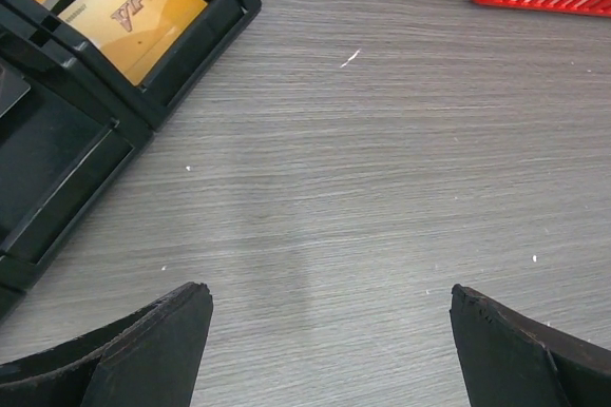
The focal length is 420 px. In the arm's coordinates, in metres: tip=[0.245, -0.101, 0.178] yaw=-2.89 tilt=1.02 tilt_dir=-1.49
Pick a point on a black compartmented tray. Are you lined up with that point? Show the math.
Black compartmented tray: pixel (63, 144)
Going straight down, the gripper lands at: (269, 292)
Gap right in the picture ≈ -0.137 m
Gap up in the picture ≈ 0.096 m
Picture right, in the arm's axes = (cos(yaw), sin(yaw)) = (cos(-2.89), sin(-2.89)) = (-0.969, -0.249)
Picture up, in the arm's axes = (-sin(yaw), cos(yaw)) = (0.249, -0.969)
Move = gap right · picture right + gap up · picture up = -0.137 · (-0.969, -0.249) + 0.096 · (0.249, -0.969) = (0.157, -0.059) m
New position = tip + move = (0.245, -0.101) + (0.157, -0.059) = (0.402, -0.160) m
Length of the move = √(0.157² + (-0.059)²) = 0.168 m
Lined up (within 0.02 m)? 0.168 ≥ 0.02, so no
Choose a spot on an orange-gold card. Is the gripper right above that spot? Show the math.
Orange-gold card: pixel (142, 18)
Going straight down, the gripper lands at: (269, 292)
Gap right in the picture ≈ -0.094 m
Gap up in the picture ≈ 0.192 m
Picture right, in the arm's axes = (cos(yaw), sin(yaw)) = (cos(-2.89), sin(-2.89)) = (-0.969, -0.249)
Picture up, in the arm's axes = (-sin(yaw), cos(yaw)) = (0.249, -0.969)
Move = gap right · picture right + gap up · picture up = -0.094 · (-0.969, -0.249) + 0.192 · (0.249, -0.969) = (0.139, -0.163) m
New position = tip + move = (0.245, -0.101) + (0.139, -0.163) = (0.384, -0.264) m
Length of the move = √(0.139² + (-0.163)²) = 0.214 m
Lined up (within 0.02 m)? 0.214 ≥ 0.02, so no
